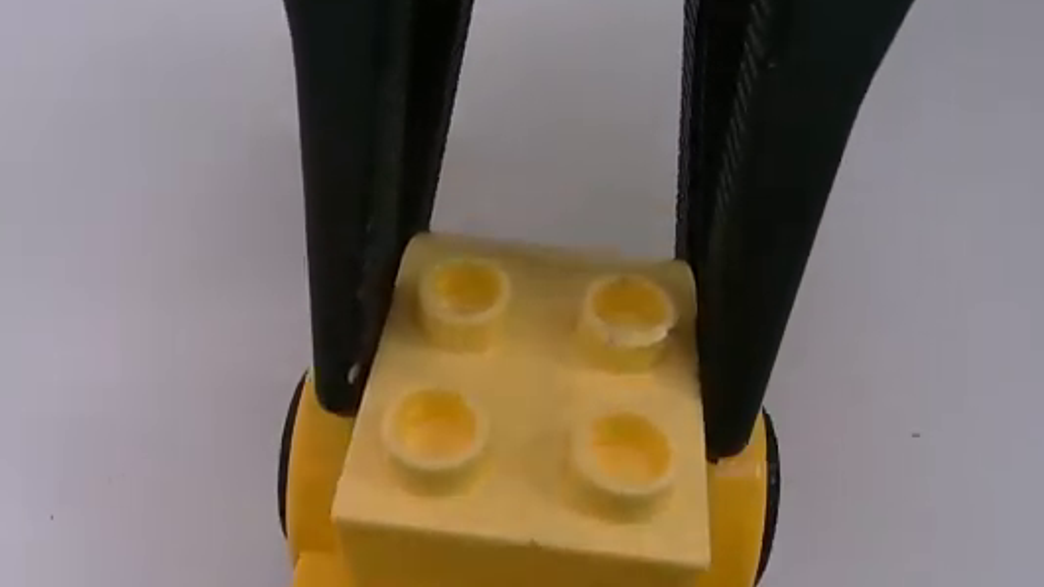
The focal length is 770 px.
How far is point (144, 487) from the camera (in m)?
0.119
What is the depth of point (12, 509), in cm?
11.6
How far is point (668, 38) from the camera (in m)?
0.213
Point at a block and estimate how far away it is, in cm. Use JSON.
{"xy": [522, 489], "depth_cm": 6.6}
